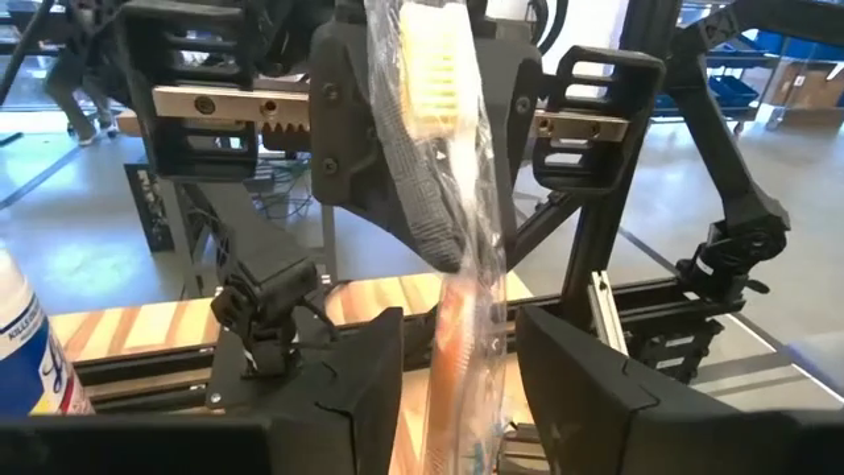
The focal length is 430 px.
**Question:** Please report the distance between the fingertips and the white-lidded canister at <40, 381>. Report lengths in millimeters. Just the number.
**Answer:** 349

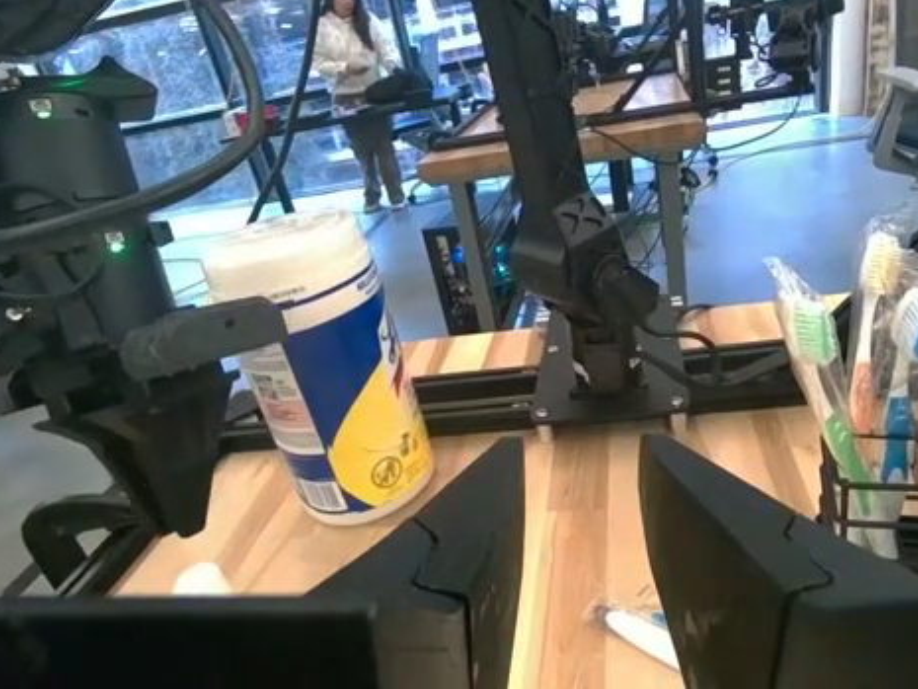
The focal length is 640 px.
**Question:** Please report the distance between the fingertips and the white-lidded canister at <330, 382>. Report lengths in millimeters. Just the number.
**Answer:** 338

